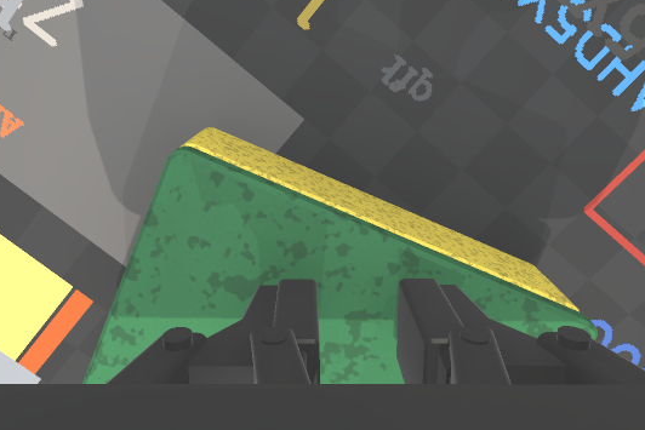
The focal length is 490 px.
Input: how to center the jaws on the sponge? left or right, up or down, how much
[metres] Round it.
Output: 0.01 metres to the left; 0.02 metres up
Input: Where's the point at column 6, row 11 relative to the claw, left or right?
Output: Left
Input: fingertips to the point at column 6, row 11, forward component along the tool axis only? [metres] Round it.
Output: 0.04 metres
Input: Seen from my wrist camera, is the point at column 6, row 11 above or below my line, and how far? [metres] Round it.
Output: 0.07 metres up
